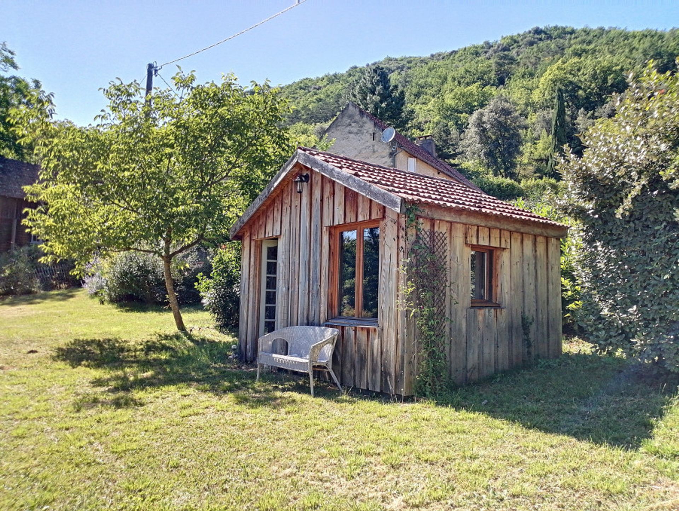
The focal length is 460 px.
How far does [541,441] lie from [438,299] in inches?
95.9

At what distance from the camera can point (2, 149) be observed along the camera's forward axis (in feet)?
102

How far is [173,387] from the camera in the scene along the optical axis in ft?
22.9

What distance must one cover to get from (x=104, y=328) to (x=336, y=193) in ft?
28.2

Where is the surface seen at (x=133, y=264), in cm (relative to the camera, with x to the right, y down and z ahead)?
(-750, 33, 1678)

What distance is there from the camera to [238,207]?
12047mm

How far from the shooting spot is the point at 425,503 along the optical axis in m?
3.37

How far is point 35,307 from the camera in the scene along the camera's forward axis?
1617 cm

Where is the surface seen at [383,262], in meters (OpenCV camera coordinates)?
(0.63, 0.10, 6.59)

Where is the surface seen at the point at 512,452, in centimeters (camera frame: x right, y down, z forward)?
(157, 179, 421)

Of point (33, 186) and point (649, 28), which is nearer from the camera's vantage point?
point (33, 186)

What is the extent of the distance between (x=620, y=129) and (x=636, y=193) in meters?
1.20

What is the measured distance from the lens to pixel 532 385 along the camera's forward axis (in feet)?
21.8

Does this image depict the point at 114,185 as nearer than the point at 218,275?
Yes

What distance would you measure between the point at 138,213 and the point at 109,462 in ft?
24.3

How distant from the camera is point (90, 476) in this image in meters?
3.83

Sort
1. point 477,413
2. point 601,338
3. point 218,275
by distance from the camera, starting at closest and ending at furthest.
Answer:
1. point 477,413
2. point 601,338
3. point 218,275

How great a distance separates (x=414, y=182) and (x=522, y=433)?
4.43 m

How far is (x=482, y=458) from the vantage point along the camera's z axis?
4.09m

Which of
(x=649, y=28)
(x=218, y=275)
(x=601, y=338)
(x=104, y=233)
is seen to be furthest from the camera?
(x=649, y=28)

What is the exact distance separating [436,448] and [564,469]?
108cm

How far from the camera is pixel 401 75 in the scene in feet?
255

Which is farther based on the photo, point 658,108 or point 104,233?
point 104,233
